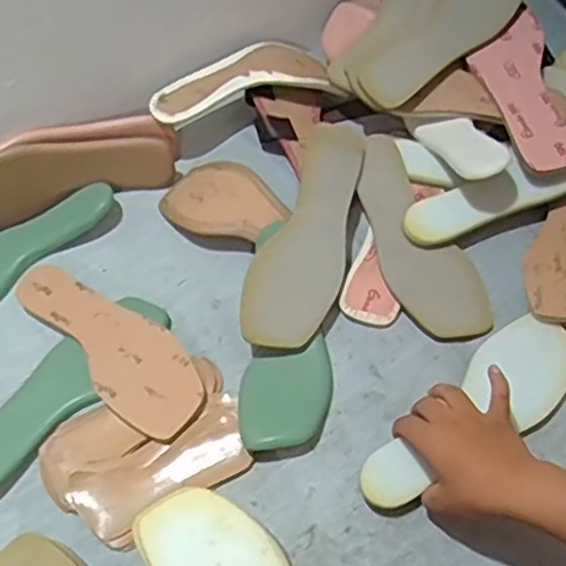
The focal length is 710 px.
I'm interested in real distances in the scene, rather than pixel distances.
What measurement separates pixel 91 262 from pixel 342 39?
14.92 inches

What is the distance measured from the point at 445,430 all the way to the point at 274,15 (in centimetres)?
52.1

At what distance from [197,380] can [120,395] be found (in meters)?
0.070

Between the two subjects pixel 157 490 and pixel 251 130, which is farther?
pixel 251 130

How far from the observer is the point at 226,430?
62.2 centimetres

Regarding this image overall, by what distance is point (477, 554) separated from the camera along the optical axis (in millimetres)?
550

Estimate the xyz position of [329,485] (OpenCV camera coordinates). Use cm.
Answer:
(4.0, 17.7, 60.0)

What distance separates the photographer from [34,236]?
0.757 metres

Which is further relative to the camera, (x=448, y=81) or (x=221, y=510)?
(x=448, y=81)

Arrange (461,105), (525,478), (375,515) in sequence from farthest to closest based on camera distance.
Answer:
(461,105) > (375,515) > (525,478)

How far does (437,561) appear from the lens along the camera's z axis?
1.812 feet

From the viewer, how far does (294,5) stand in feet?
2.742

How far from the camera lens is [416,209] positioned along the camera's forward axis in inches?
28.18

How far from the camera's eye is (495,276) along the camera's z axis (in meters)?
0.681

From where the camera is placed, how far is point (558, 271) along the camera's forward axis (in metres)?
0.653

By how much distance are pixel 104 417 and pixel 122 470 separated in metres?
0.053

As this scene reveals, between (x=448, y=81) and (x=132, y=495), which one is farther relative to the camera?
(x=448, y=81)

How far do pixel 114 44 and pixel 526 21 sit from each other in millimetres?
423

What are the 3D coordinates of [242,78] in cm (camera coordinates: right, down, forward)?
(-4.1, -21.6, 79.4)

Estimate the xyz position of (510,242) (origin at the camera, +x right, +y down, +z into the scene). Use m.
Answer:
(0.230, -0.041, 0.702)

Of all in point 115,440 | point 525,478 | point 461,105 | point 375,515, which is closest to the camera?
point 525,478

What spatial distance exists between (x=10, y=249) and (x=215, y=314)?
0.221 m

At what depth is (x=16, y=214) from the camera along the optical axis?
78.9 centimetres
